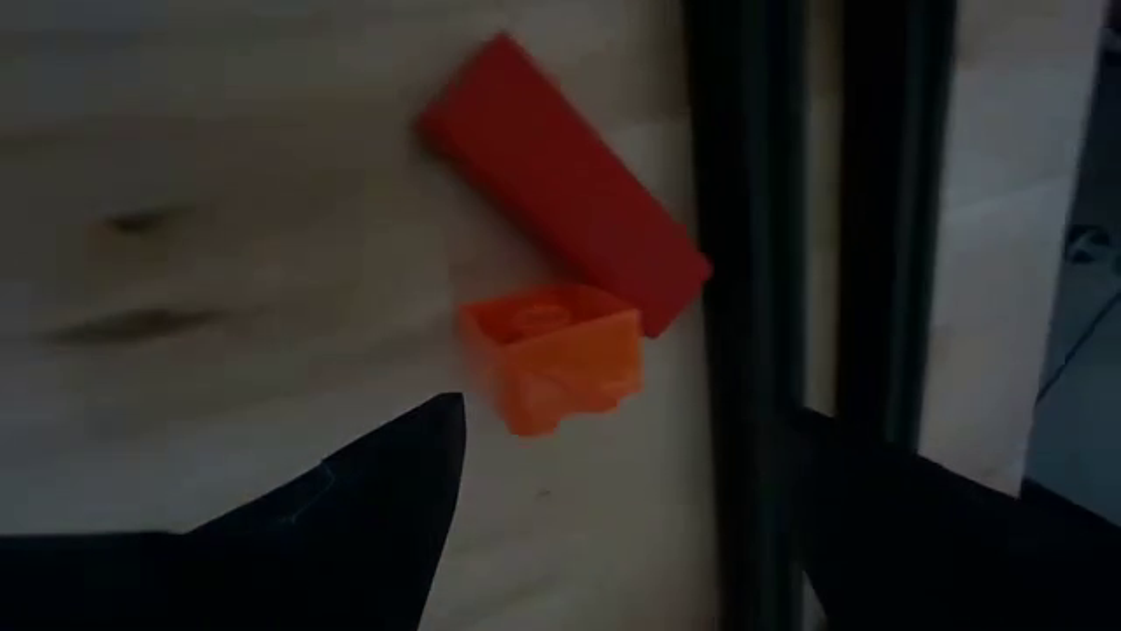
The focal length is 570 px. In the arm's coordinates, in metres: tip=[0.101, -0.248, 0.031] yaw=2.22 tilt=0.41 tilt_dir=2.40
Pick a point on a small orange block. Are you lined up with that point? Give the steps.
Small orange block: pixel (550, 335)
Spot straight below the gripper: (594, 392)
Offset right in the picture: about -0.008 m
Offset up in the picture: about 0.014 m
Picture right, in the arm's axes = (cos(yaw), sin(yaw)) = (cos(2.22), sin(2.22)) = (-0.605, 0.797)
Picture up, in the arm's axes = (-sin(yaw), cos(yaw)) = (-0.797, -0.605)
Move = offset right * picture right + offset up * picture up = -0.008 * (-0.605, 0.797) + 0.014 * (-0.797, -0.605) = (-0.006, -0.015) m
Target = tip + move = (0.101, -0.248) + (-0.006, -0.015) = (0.095, -0.263) m
Length of the move = sqrt((-0.006)^2 + (-0.015)^2) = 0.016 m
Lined up (within 0.02 m)? 0.016 < 0.02, so yes
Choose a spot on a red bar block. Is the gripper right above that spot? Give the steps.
Red bar block: pixel (500, 123)
Spot straight below the gripper: (594, 392)
Offset right in the picture: about -0.013 m
Offset up in the picture: about 0.054 m
Picture right, in the arm's axes = (cos(yaw), sin(yaw)) = (cos(2.22), sin(2.22)) = (-0.605, 0.797)
Picture up, in the arm's axes = (-sin(yaw), cos(yaw)) = (-0.797, -0.605)
Move = offset right * picture right + offset up * picture up = -0.013 * (-0.605, 0.797) + 0.054 * (-0.797, -0.605) = (-0.035, -0.043) m
Target = tip + move = (0.101, -0.248) + (-0.035, -0.043) = (0.066, -0.291) m
Length of the move = sqrt((-0.035)^2 + (-0.043)^2) = 0.055 m
Lined up (within 0.02 m)? 0.055 >= 0.02, so no
